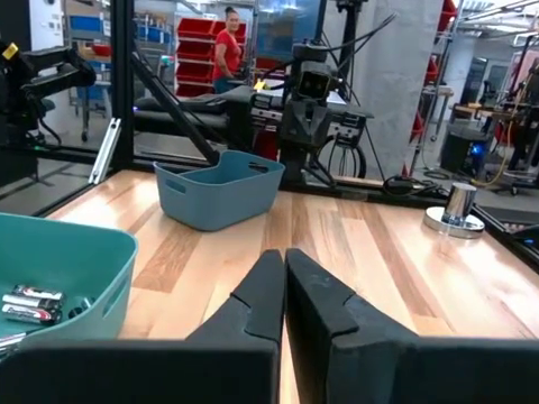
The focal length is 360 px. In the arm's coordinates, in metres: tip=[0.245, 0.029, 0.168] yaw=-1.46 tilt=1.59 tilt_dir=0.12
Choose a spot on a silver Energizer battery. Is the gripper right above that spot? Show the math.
Silver Energizer battery: pixel (20, 313)
Where the gripper would land: below the image
Offset right in the image ≈ -0.198 m
Offset up in the image ≈ 0.175 m
Image right, in the arm's axes = (cos(yaw), sin(yaw)) = (cos(-1.46), sin(-1.46)) = (0.111, -0.994)
Image up, in the arm's axes = (-sin(yaw), cos(yaw)) = (0.994, 0.111)
Move = offset right · image right + offset up · image up = -0.198 · (0.111, -0.994) + 0.175 · (0.994, 0.111) = (0.152, 0.216) m
Target = tip + move = (0.245, 0.029) + (0.152, 0.216) = (0.397, 0.245) m
Distance to move = √(0.152² + 0.216²) = 0.264 m
Lined up (within 0.02 m)? 0.264 ≥ 0.02, so no
